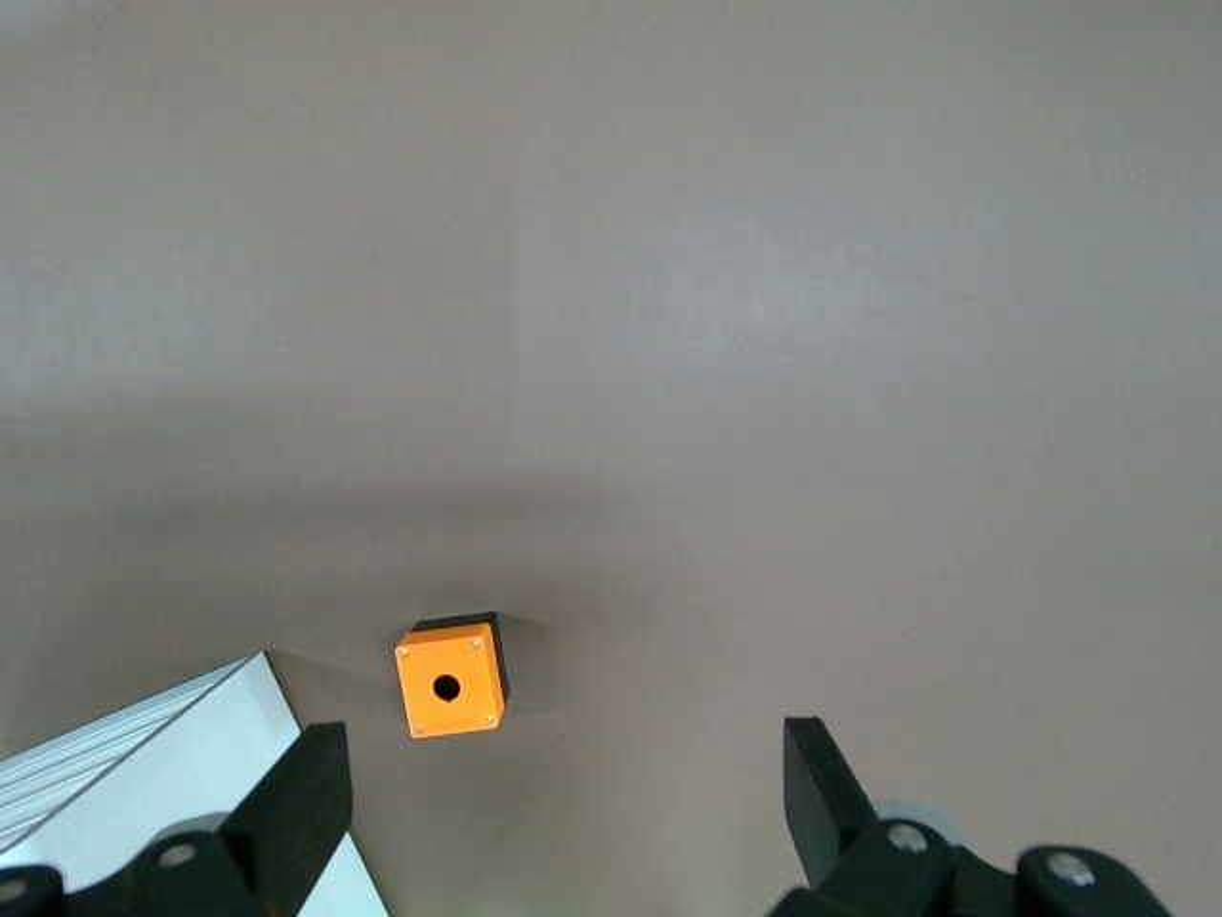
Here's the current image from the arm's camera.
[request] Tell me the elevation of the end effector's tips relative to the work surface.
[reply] The drop is 46.7 cm.
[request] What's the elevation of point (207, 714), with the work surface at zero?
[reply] Its height is 10.9 cm.
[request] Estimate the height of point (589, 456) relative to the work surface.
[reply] Its height is 0.0 cm.
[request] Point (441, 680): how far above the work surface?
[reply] Its height is 5.7 cm.
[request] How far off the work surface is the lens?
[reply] It's 62.2 cm up.
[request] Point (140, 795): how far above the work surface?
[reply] It's 20.2 cm up.
